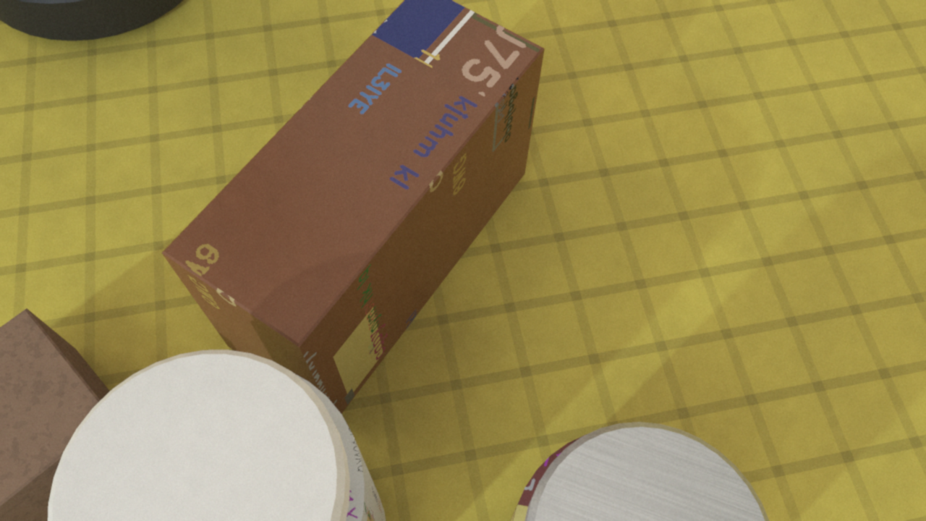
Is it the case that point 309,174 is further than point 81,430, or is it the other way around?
point 309,174

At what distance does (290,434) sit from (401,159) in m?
0.114

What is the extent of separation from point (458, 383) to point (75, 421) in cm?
15.0

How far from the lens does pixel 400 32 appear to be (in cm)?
31.4

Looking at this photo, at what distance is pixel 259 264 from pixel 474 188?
10.2 cm

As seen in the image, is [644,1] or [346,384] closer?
[346,384]

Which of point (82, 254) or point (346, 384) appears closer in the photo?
point (346, 384)

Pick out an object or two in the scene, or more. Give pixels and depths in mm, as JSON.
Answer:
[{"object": "box", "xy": [366, 196], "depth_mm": 280}]

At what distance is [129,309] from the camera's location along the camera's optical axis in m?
0.359

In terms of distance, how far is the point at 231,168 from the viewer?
39.4cm

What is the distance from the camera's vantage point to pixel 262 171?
0.932ft

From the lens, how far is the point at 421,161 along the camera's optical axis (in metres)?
0.287

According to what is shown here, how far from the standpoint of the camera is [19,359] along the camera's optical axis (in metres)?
0.299

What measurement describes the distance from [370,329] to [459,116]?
0.291 ft

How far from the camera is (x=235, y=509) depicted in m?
0.205

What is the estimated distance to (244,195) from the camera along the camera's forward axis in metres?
0.280

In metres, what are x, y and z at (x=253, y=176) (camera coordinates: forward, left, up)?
(0.283, 0.075, 0.030)

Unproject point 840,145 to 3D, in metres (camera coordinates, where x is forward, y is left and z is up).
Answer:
(0.406, -0.192, 0.059)
